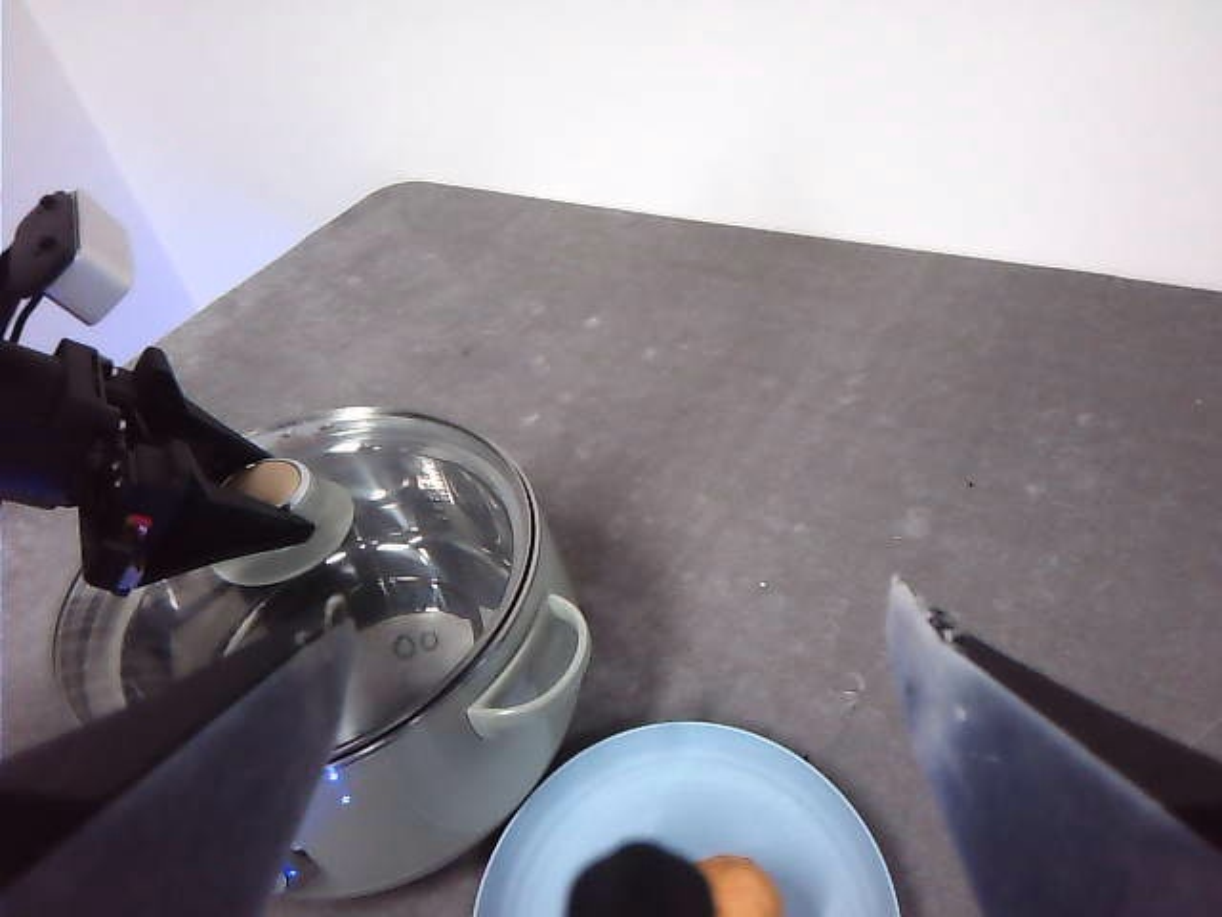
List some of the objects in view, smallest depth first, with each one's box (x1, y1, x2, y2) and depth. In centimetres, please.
1. silver metal pot: [55, 409, 590, 898]; 39.6 cm
2. orange round object: [223, 458, 302, 506]; 40.7 cm
3. blue plate: [474, 722, 899, 917]; 46.3 cm

